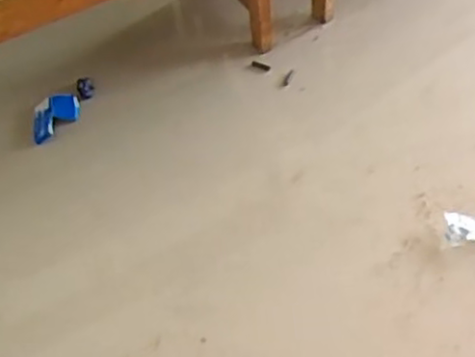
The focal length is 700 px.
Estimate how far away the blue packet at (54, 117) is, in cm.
175.4
